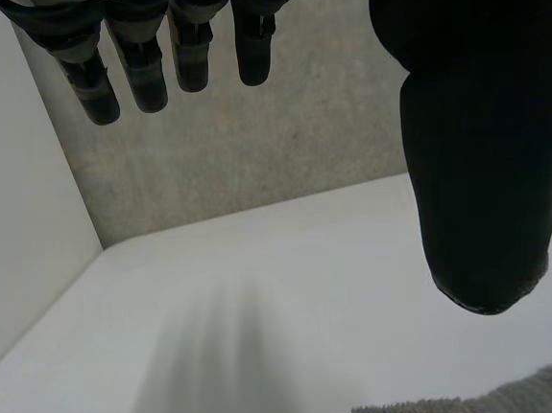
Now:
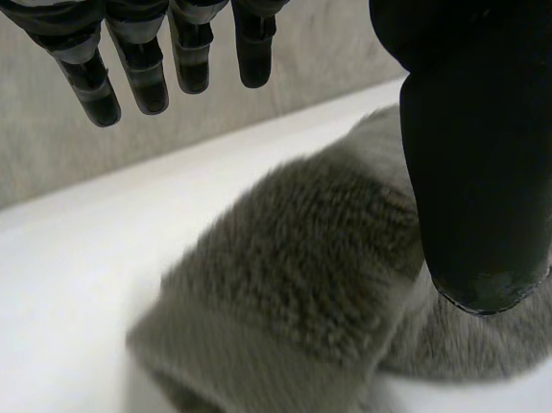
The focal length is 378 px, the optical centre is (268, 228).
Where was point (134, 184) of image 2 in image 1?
[264, 232]
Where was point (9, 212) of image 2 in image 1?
[134, 242]
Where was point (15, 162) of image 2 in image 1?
[147, 193]
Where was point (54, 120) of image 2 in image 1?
[189, 154]
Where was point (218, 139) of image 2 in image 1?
[354, 186]
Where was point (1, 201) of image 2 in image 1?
[128, 230]
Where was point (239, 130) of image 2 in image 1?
[377, 178]
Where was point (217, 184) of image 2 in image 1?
[371, 252]
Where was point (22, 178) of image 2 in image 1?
[151, 209]
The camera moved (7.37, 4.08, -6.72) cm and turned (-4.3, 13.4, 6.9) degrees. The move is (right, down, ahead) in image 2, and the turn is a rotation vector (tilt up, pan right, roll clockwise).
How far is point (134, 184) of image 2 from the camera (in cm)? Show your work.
In image 1: (264, 232)
Lens distortion: small
Corrected for the turn = (264, 232) rotated by (4.3, -13.4, -6.9) degrees = (173, 209)
Disparity in x = 173 - 134 = 39 px
Pixels from centre = 173 - 268 = -95 px
Depth = (focal length * move right - pixels from centre * move ahead) / disparity = (378 * 7.37 - (-95) * (-6.72)) / 39 = (2785.86 - 638.4) / 39 = 2147.46 / 39 = 55.1 cm
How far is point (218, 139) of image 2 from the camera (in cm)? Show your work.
In image 1: (354, 186)
Lens distortion: small
Corrected for the turn = (354, 186) rotated by (4.3, -13.4, -6.9) degrees = (258, 154)
Disparity in x = 258 - 218 = 40 px
Pixels from centre = 258 - 268 = -10 px
Depth = (focal length * move right - pixels from centre * move ahead) / disparity = (378 * 7.37 - (-10) * (-6.72)) / 40 = (2785.86 - 67.2) / 40 = 2718.66 / 40 = 68.0 cm
